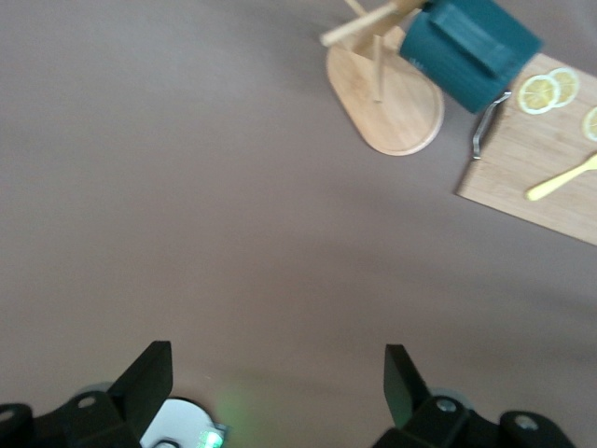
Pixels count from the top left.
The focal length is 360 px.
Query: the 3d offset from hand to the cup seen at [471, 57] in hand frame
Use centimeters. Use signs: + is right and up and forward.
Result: (14.9, 18.9, 14.5)
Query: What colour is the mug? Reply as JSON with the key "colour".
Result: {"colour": "teal"}
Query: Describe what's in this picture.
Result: A gripper's black fingers reach in at the bottom over a mostly empty grey-brown surface, with a mug on a wooden stand and a wooden board holding lemon slices and a light yellow utensil at the top right.
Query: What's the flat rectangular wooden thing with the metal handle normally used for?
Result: Cutting or serving food
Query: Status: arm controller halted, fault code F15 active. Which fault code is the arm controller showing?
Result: The arm controller is showing fault code F15.
